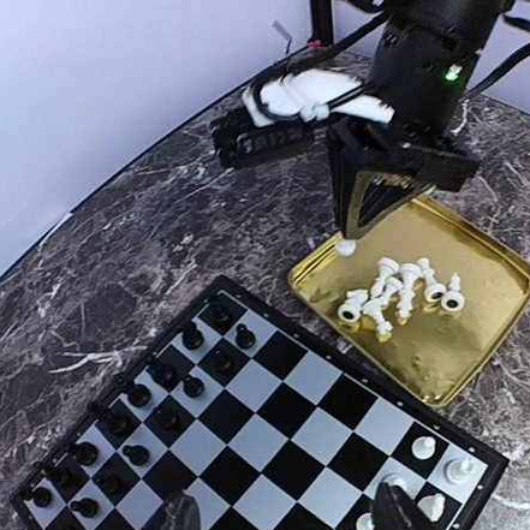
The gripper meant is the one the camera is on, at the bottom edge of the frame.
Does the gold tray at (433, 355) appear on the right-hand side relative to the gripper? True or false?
true
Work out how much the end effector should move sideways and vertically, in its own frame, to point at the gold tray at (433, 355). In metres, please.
right: 0.122 m; down: 0.088 m
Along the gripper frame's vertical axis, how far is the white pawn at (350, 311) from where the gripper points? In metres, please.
down: 0.064 m
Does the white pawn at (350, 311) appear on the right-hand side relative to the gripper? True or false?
true
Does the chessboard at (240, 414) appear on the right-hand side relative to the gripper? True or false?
false
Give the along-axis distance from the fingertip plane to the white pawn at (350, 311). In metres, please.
around 0.233 m
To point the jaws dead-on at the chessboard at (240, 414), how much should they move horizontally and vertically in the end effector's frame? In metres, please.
left: 0.030 m; down: 0.115 m
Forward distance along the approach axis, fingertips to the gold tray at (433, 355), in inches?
around 8.0 in
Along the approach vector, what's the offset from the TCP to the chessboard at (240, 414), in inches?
around 6.6 in
